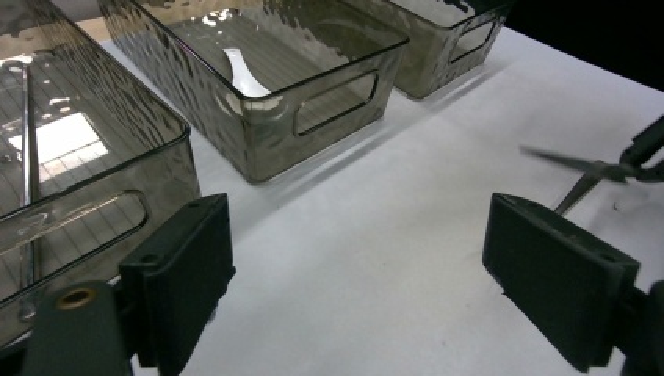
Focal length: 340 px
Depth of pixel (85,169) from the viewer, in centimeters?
It's about 23.4 cm away.
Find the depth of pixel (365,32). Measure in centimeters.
Close to 29.3 cm.
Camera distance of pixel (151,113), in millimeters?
196 mm or so.
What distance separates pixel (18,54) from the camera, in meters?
The depth is 0.302 m.
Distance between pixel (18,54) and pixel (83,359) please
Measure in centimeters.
Straight line: 38.2 cm.
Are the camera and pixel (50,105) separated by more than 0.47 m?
No
